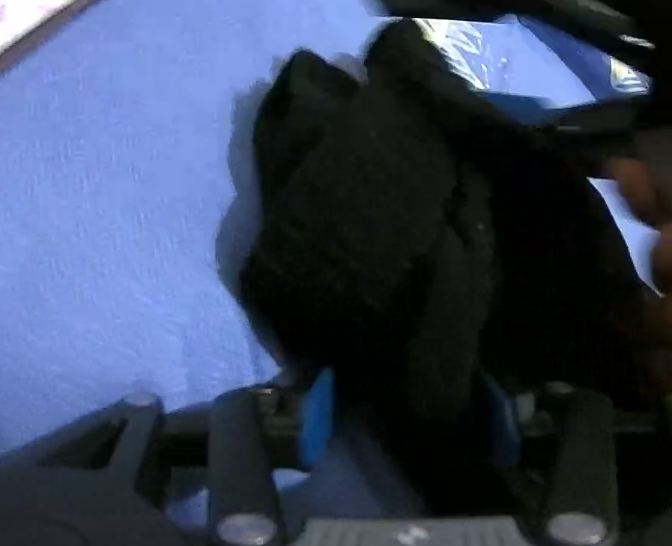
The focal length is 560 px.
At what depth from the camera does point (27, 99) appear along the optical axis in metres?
0.154

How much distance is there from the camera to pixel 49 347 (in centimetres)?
12.5

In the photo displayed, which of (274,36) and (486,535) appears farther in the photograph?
(274,36)

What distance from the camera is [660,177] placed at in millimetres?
134

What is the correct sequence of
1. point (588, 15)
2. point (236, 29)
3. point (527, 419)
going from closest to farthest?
point (527, 419) → point (588, 15) → point (236, 29)

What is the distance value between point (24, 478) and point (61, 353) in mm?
62

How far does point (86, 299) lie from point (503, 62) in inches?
15.42

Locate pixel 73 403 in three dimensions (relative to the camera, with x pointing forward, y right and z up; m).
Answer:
(0.122, -0.064, -0.032)

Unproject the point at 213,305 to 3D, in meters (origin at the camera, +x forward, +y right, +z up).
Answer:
(0.159, -0.036, -0.009)

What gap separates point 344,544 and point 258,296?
0.338 feet

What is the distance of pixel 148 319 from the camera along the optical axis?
0.474ft

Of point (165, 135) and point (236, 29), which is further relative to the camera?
point (236, 29)

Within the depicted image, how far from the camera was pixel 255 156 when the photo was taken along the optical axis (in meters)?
0.197

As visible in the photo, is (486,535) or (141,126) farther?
(141,126)

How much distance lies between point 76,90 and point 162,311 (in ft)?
0.274

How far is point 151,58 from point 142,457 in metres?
0.161

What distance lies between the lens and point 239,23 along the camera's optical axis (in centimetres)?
23.4

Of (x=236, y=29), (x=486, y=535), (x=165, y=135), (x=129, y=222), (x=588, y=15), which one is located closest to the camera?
(x=486, y=535)

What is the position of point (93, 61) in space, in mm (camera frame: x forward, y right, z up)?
(177, -89, 73)

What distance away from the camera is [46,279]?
5.23 inches

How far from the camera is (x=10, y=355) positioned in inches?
4.64

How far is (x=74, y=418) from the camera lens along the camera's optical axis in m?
0.120

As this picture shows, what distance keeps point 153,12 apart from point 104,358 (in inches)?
5.86
